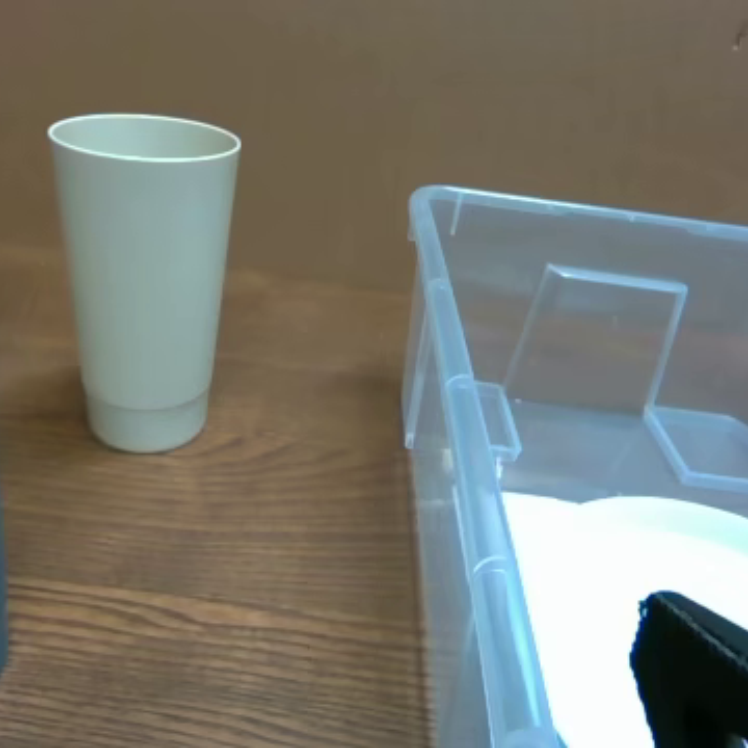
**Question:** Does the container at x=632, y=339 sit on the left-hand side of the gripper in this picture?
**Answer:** No

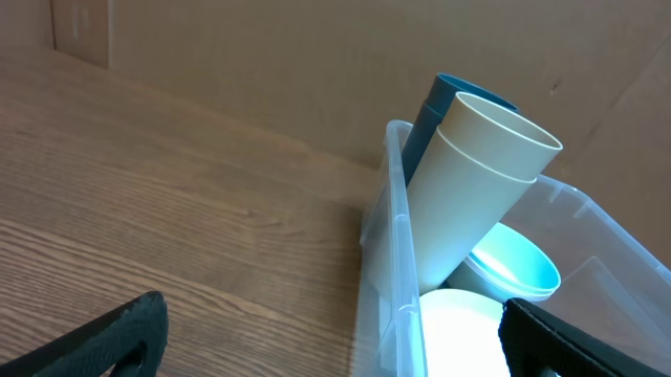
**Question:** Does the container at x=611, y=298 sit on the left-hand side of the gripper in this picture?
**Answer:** No

